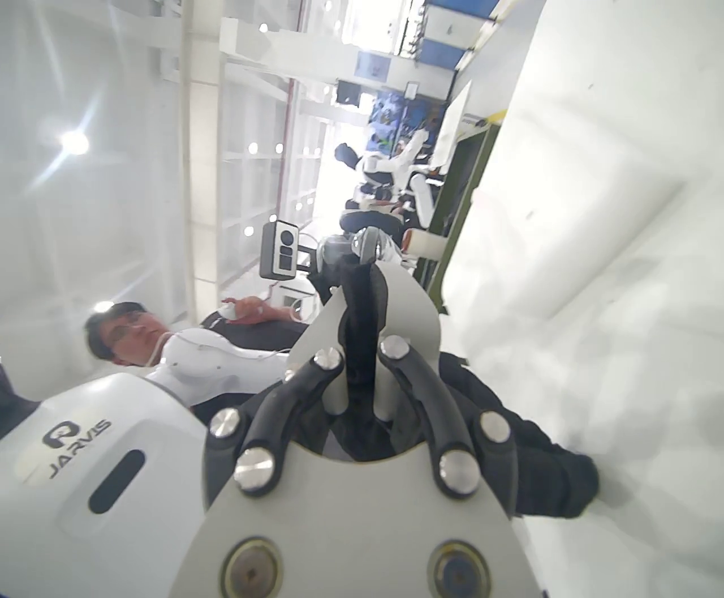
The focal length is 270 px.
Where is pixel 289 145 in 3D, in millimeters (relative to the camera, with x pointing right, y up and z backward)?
(-1526, 3050, -5798)

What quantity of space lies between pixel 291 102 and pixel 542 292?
22.050 ft

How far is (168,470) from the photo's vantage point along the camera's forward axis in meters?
0.308

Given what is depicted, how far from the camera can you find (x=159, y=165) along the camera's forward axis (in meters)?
3.682

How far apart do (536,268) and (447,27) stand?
224.41 inches

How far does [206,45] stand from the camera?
3.586 meters

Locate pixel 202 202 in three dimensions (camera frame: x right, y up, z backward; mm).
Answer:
(-2458, 1314, -4149)

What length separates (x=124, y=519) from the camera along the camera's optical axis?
25.4cm

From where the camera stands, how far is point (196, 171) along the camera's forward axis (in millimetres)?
4029

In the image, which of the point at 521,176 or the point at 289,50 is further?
the point at 289,50

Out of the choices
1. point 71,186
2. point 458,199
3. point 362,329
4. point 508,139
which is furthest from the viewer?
point 71,186

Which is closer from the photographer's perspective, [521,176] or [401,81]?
[521,176]

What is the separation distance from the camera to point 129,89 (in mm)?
3054

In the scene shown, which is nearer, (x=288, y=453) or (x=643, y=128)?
(x=288, y=453)

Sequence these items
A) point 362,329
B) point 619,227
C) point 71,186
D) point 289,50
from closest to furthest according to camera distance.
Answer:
point 362,329, point 619,227, point 71,186, point 289,50

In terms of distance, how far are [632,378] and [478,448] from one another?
18.2 cm

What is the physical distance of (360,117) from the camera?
5.419 metres

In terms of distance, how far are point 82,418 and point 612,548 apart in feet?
1.639

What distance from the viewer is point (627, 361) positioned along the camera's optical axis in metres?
0.172

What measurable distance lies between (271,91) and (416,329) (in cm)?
648.2

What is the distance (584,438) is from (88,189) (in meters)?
4.468

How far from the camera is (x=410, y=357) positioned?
3.31 inches

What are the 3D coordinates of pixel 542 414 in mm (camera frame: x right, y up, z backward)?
(166, -116, -238)
